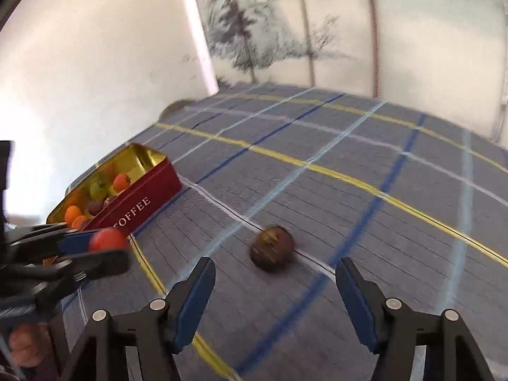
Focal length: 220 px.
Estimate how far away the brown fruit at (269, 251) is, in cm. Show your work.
True size ≈ 3.7 cm
Opposite edges: (254, 264), (291, 234)
Apparent size = √((291 − 254)² + (264 − 234)²) = 48 px
Distance = focal length × true size / apparent size = 220 × 3.7 / 48 = 17.0 cm
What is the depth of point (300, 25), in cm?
85.5
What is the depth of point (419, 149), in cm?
26.6
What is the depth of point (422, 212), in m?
0.188
